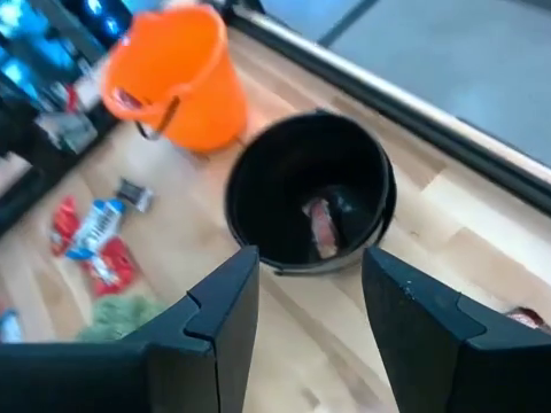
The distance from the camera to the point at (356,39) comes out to 1641 millimetres.
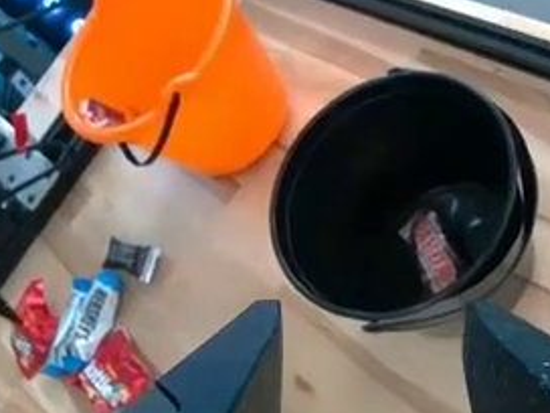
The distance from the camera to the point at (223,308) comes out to 533 millimetres.
